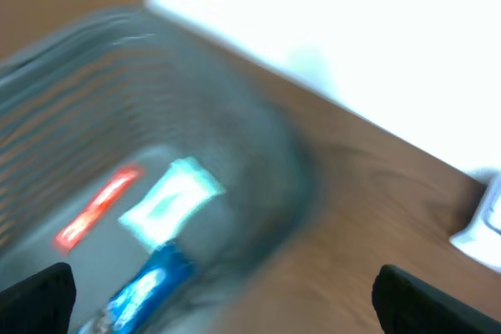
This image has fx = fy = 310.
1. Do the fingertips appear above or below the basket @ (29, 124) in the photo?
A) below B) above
A)
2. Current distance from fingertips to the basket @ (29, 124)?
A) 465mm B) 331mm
B)
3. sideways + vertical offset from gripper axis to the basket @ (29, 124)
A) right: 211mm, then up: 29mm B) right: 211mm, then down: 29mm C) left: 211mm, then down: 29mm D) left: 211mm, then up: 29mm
C)
